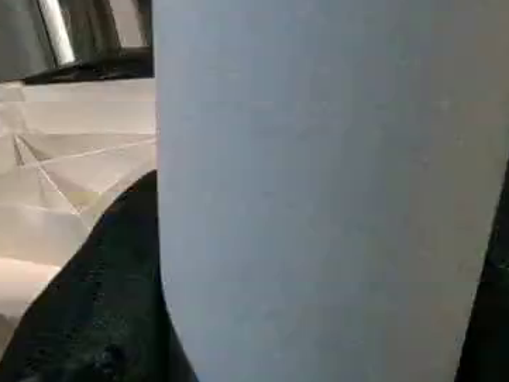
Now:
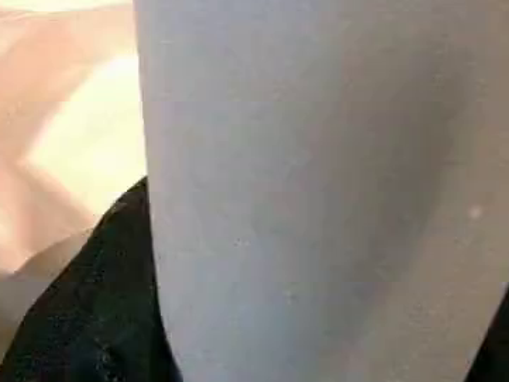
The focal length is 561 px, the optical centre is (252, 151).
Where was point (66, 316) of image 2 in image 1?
on the gripper
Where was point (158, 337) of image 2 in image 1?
on the gripper
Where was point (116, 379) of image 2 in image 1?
on the gripper
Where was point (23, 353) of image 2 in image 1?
on the gripper
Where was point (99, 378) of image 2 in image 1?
on the gripper
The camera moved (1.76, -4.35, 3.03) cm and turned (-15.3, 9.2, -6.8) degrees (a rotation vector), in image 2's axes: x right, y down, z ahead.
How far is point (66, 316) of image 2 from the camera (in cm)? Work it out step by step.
Same point in image 1: it moves with the camera, so can't triangulate
Estimated depth: about 6.8 cm
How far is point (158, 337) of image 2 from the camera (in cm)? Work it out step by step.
Same point in image 1: it moves with the camera, so can't triangulate
Estimated depth: about 7.2 cm
